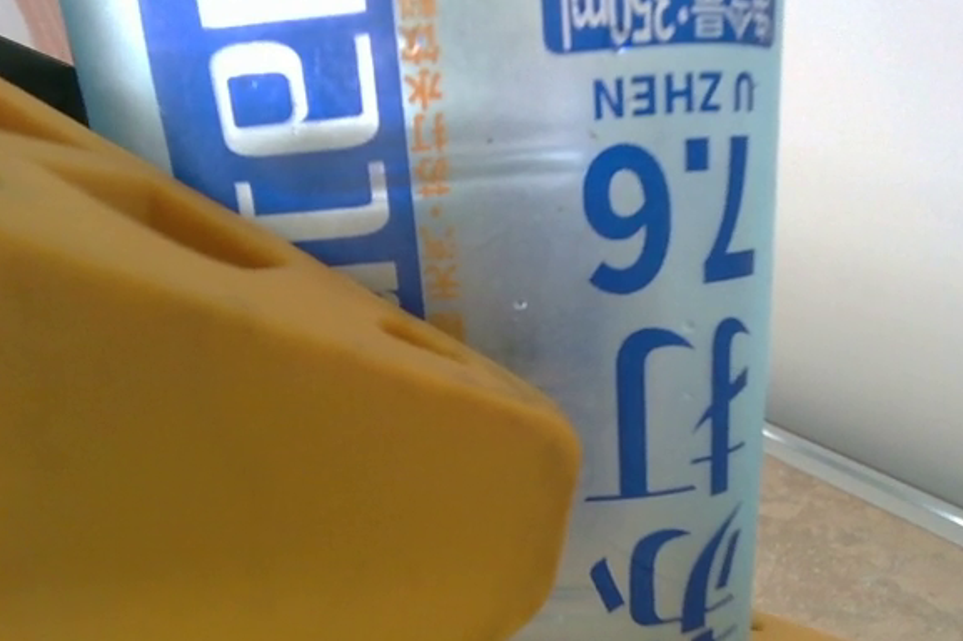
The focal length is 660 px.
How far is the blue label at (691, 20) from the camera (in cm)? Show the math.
Real size ≈ 1.7 cm
Edge pixels: (544, 20), (773, 20)
Apparent size = 773 - 544 = 229 px
Depth = focal length × real size / apparent size = 660 × 1.7 / 229 = 4.9 cm
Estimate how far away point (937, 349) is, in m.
0.533
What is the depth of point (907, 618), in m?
0.463
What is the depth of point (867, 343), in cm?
57.2
